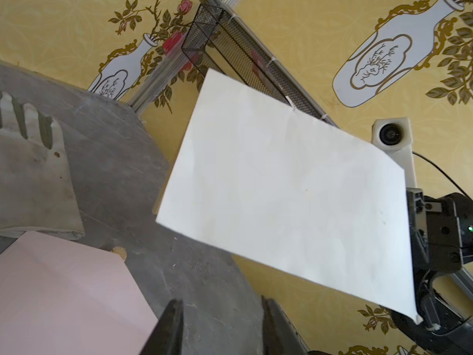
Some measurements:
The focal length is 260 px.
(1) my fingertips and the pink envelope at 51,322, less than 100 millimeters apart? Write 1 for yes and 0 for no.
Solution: 0
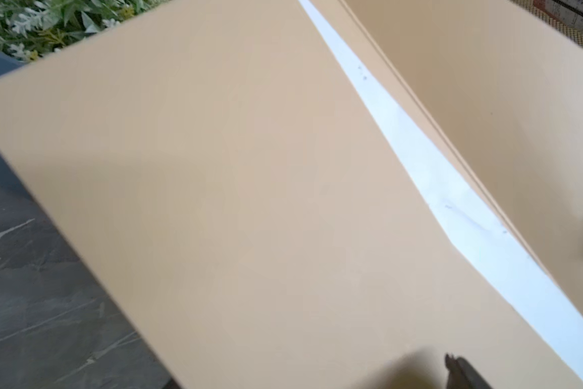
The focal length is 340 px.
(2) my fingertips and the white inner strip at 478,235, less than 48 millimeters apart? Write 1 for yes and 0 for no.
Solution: 0
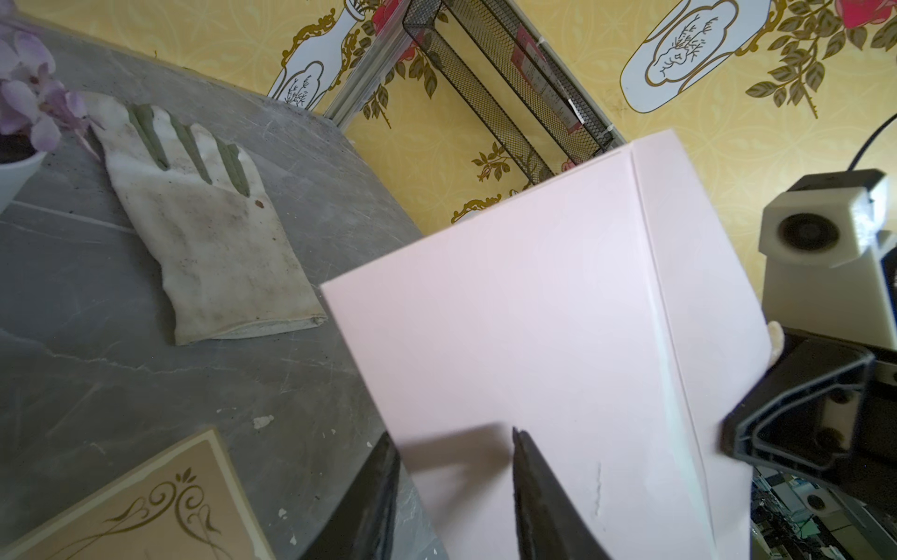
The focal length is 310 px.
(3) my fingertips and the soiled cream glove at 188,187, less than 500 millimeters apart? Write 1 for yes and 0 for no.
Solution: 1
